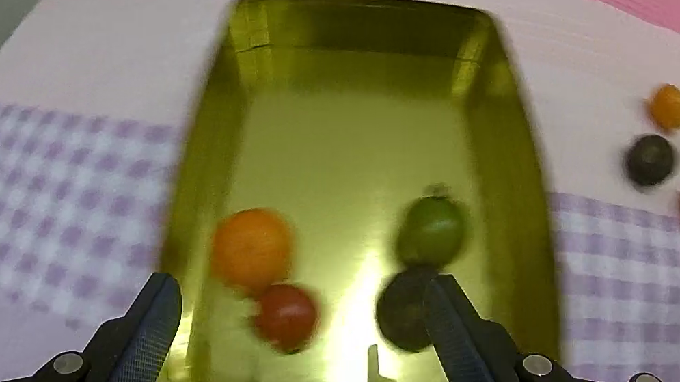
breadth of the red tomato @ (x=285, y=319):
2.7 cm
distance camera to the green fruit @ (x=649, y=158):
21.1 cm
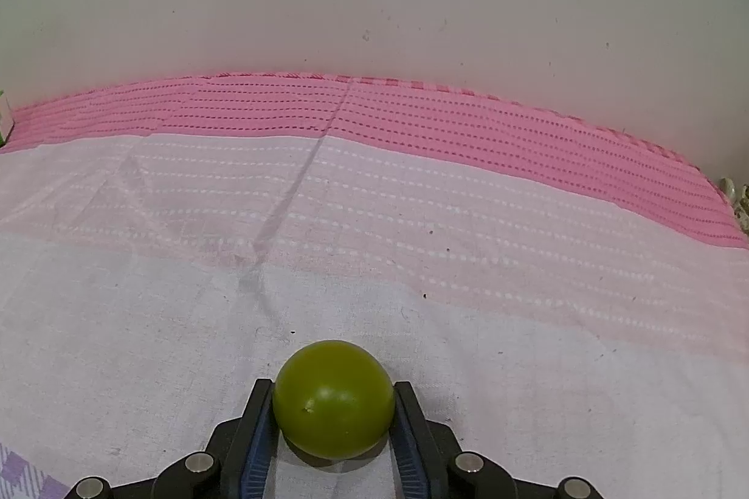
breadth of the green round fruit:
3.6 cm
distance camera to the green round fruit:
10.0 cm
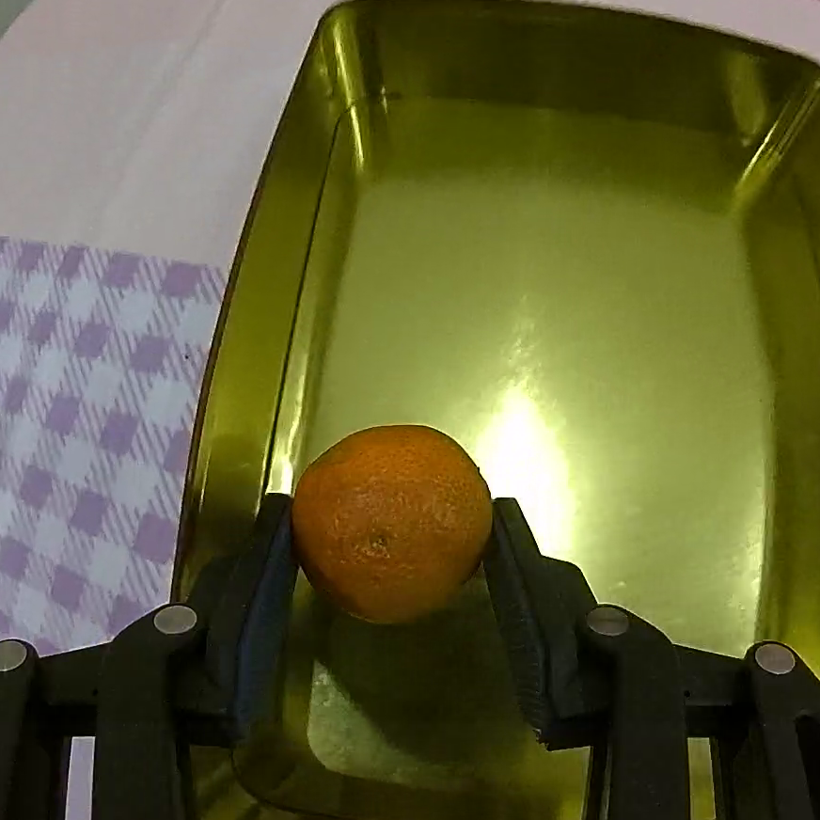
breadth of the orange @ (x=393, y=509):
4.0 cm
distance camera to the tray:
16.9 cm
